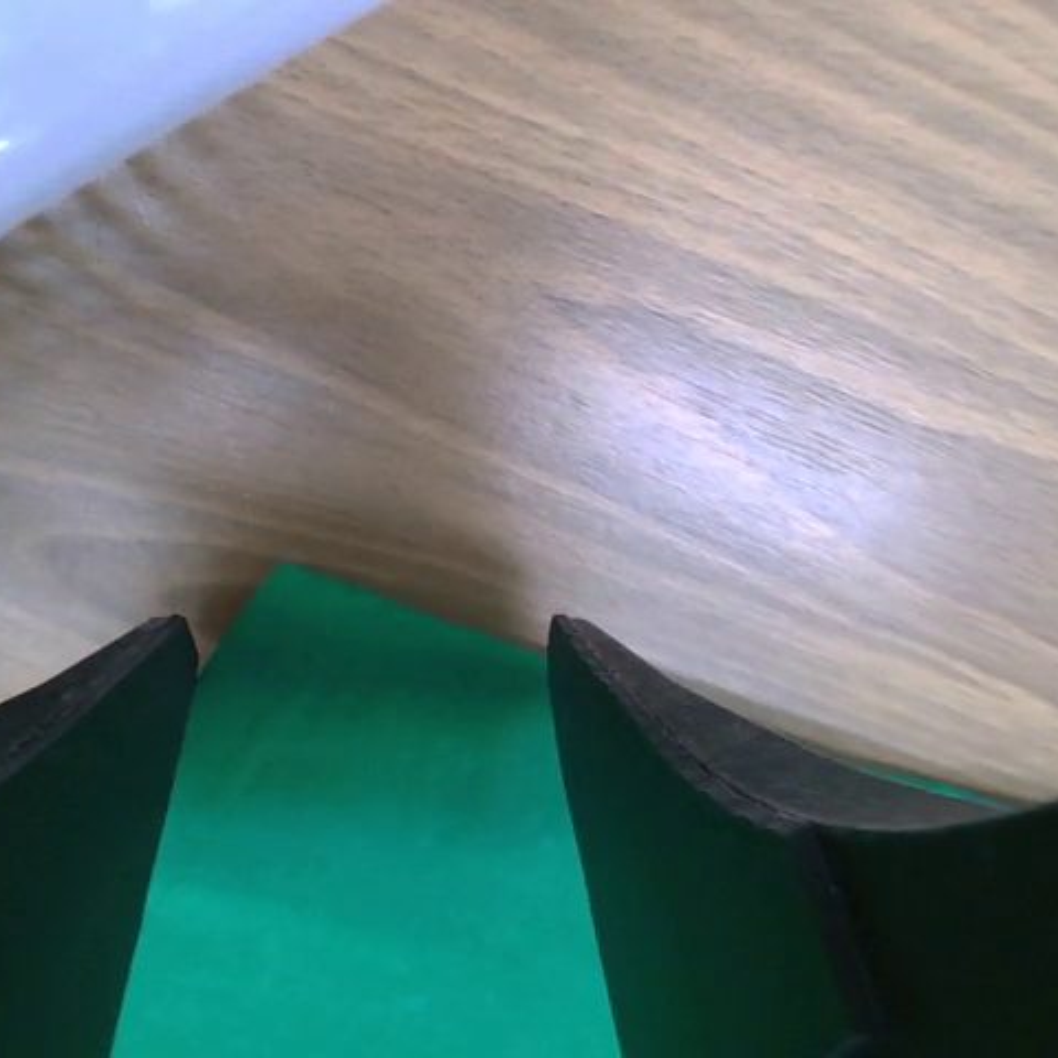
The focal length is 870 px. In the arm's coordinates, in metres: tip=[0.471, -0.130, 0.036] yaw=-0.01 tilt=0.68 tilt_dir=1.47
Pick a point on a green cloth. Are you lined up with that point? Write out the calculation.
Green cloth: pixel (364, 891)
Where the gripper would land if it went straight down: (366, 611)
Error right in the picture ≈ -0.001 m
Error up in the picture ≈ -0.062 m
Picture right, in the arm's axes = (cos(yaw), sin(yaw)) = (cos(-0.01), sin(-0.01)) = (1.000, -0.010)
Picture up, in the arm's axes = (-sin(yaw), cos(yaw)) = (0.010, 1.000)
Move = error right × picture right + error up × picture up = -0.001 × (1.000, -0.010) + (-0.062) × (0.010, 1.000) = (-0.002, -0.062) m
Target = tip + move = (0.471, -0.130) + (-0.002, -0.062) = (0.469, -0.192) m
Length of the move = √((-0.002)² + (-0.062)²) = 0.062 m
Lined up (within 0.02 m)? 0.062 ≥ 0.02, so no
